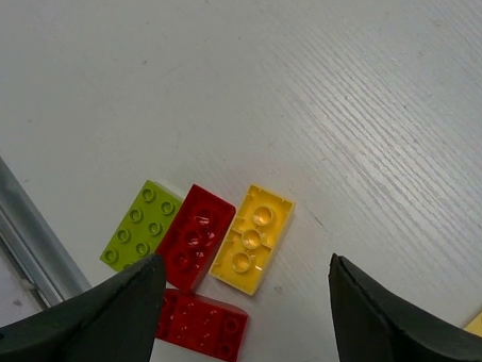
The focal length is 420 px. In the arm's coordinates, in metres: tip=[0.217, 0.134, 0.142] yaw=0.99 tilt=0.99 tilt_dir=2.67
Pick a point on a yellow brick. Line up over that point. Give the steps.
Yellow brick: at (241, 264)
Where the gripper would land: (287, 261)
Gap right in the picture ≈ -0.027 m
Gap up in the picture ≈ -0.002 m
Picture right, in the arm's axes = (cos(yaw), sin(yaw)) = (cos(0.99), sin(0.99)) = (0.549, 0.836)
Picture up, in the arm's axes = (-sin(yaw), cos(yaw)) = (-0.836, 0.549)
Move = gap right * picture right + gap up * picture up = -0.027 * (0.549, 0.836) + (-0.002) * (-0.836, 0.549) = (-0.013, -0.024) m
Goal = tip + move = (0.217, 0.134) + (-0.013, -0.024) = (0.204, 0.110) m
Length of the move = sqrt((-0.013)^2 + (-0.024)^2) = 0.027 m
Lined up before moving (within 0.02 m)? 0.027 >= 0.02, so no
